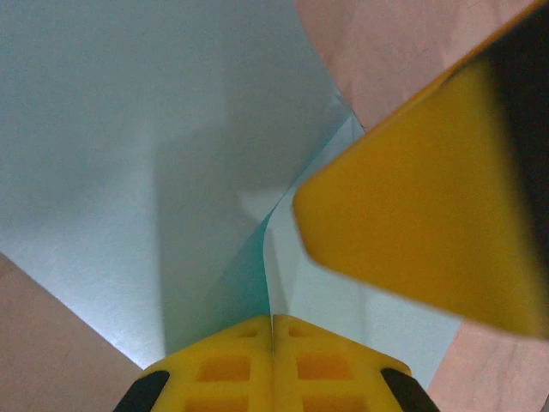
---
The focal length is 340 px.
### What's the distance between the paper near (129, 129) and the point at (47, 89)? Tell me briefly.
~0.7 in

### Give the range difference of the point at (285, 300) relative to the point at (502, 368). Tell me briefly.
-2.4 in.

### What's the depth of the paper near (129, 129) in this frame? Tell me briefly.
Approximately 3.1 in.

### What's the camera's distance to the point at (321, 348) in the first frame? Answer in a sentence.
The point at (321, 348) in the first frame sits about 2.8 in away.

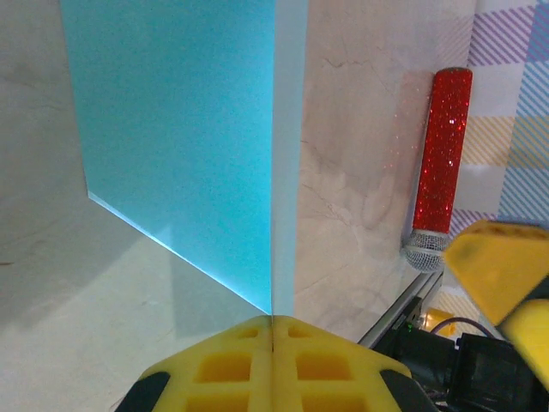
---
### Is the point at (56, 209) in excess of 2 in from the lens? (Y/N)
Y.

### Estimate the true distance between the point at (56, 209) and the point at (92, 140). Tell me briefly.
Close to 0.9 in.

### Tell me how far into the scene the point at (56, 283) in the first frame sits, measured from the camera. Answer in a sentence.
I'd estimate 2.8 in.

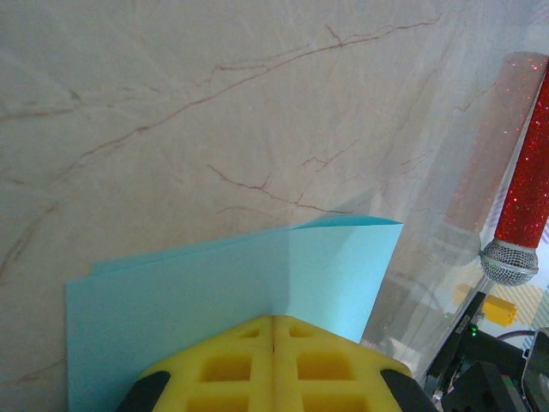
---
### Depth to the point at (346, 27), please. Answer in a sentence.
Its depth is about 3.1 in.

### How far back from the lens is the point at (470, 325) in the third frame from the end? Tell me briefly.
5.8 in from the camera.

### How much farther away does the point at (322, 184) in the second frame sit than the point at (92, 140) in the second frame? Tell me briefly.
4.8 in, approximately.

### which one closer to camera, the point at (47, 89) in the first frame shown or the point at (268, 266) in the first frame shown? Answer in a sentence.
The point at (47, 89) in the first frame shown is closest.

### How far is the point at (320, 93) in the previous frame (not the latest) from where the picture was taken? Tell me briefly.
About 7.8 in from the camera.

